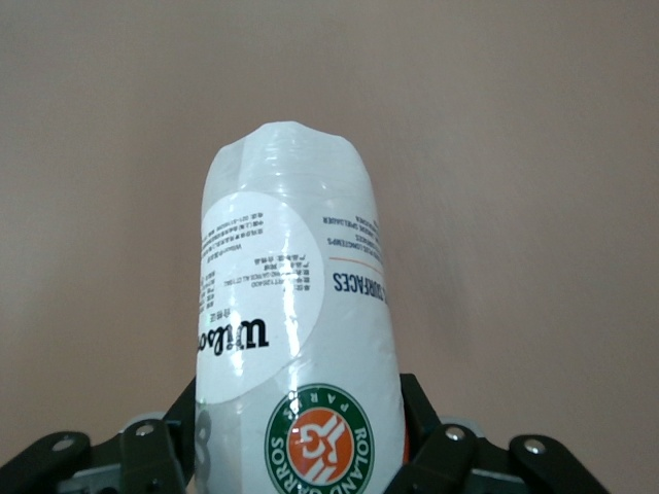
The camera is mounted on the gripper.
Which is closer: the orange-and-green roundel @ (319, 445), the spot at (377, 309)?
the orange-and-green roundel @ (319, 445)
